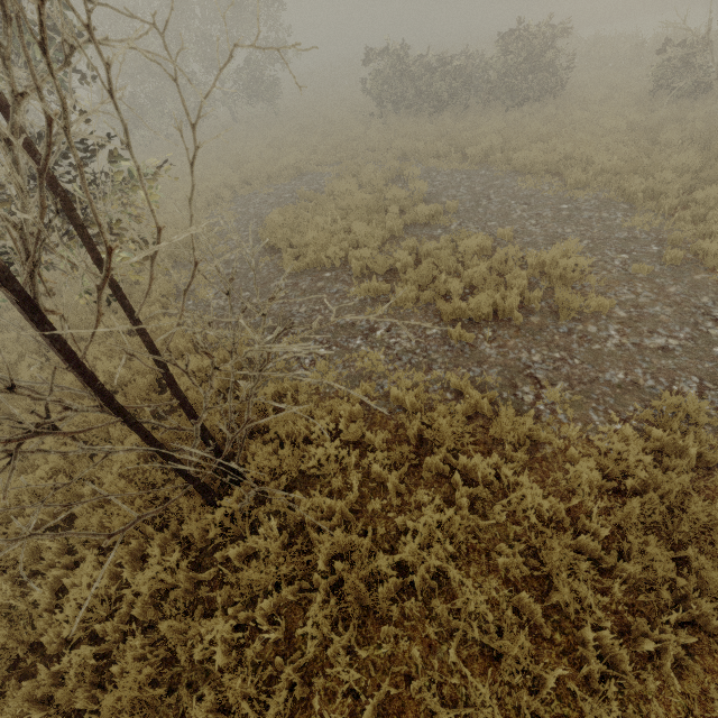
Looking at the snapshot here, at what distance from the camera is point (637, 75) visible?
19172 mm

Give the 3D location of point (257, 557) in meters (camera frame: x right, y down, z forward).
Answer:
(-1.27, 2.47, 4.48)

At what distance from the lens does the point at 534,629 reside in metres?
3.59

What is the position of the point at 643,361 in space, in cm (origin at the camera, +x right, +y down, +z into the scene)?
(461, 5, 582)

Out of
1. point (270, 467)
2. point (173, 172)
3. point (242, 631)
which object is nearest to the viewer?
point (242, 631)

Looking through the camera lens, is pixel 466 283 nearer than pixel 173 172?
Yes

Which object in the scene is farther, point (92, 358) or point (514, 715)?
point (92, 358)

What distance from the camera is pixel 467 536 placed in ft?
13.9

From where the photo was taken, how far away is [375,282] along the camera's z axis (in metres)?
8.09

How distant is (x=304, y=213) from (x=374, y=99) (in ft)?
46.7

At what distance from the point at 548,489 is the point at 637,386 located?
95.5 inches

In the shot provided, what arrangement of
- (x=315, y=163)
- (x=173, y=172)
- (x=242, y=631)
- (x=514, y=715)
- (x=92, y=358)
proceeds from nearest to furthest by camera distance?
1. (x=514, y=715)
2. (x=242, y=631)
3. (x=92, y=358)
4. (x=315, y=163)
5. (x=173, y=172)

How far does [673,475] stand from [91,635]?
6786 mm

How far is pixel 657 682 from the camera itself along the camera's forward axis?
313 centimetres

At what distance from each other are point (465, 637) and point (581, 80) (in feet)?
91.0

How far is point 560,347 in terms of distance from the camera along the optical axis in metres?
6.32

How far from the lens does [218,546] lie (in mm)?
4645

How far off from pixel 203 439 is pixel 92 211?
10.7 feet

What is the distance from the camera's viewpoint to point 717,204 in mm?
8492

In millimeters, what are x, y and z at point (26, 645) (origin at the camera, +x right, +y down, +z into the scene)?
(-3800, 3275, 4102)

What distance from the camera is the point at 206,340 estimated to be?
26.3 feet

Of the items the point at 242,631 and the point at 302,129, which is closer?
the point at 242,631
